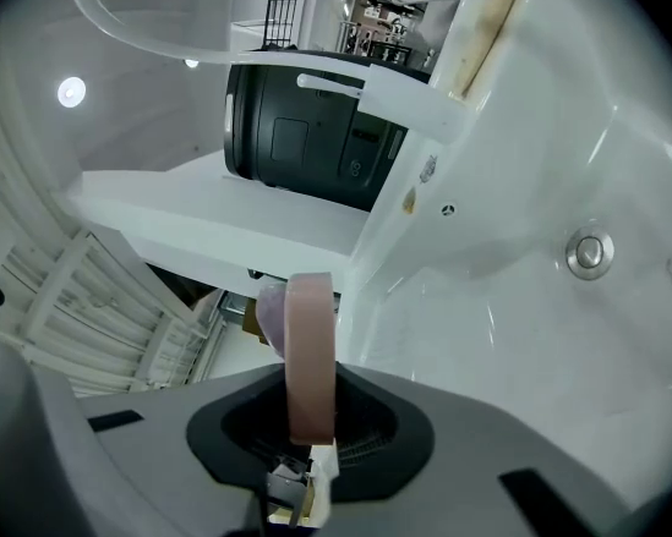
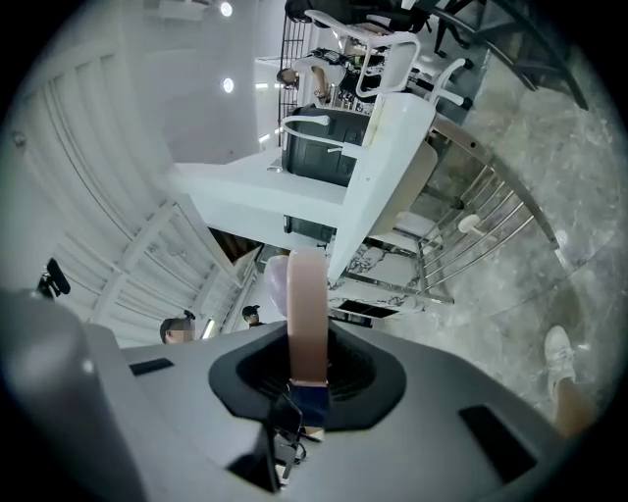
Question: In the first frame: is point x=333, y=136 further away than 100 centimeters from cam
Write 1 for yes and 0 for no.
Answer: 0

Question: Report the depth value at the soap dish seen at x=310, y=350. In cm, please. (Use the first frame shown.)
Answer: 8.7 centimeters

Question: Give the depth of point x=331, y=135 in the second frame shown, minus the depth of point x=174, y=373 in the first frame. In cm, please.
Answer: -136.0 centimeters

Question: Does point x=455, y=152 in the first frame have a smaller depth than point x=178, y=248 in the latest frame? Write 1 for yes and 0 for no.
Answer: 1

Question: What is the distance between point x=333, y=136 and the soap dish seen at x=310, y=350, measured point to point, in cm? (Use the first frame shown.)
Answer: 67.3 centimeters

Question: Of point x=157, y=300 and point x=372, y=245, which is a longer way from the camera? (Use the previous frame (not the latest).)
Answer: Point x=157, y=300

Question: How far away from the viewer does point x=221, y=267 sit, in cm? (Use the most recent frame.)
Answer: 280.0 centimeters

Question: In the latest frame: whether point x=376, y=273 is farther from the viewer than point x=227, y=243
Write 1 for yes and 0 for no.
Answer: 0

